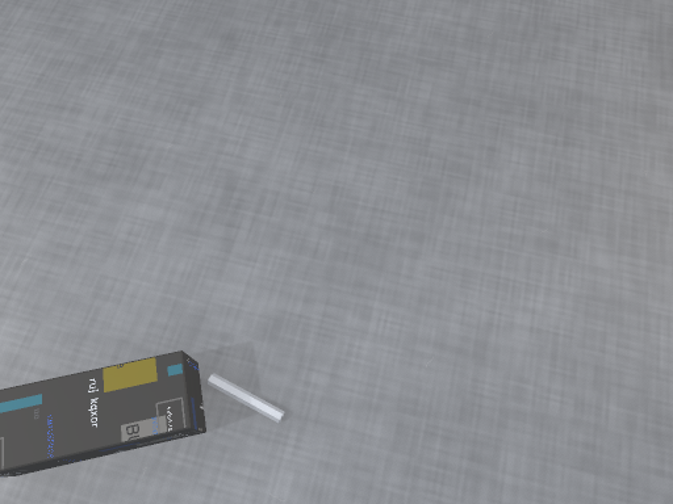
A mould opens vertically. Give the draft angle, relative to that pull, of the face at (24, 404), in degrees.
90 degrees
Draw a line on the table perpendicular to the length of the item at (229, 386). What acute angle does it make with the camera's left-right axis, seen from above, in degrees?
63 degrees
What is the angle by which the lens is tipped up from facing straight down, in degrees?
22 degrees
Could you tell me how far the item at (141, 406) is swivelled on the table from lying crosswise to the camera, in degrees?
13 degrees
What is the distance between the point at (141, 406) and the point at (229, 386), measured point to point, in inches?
2.0in
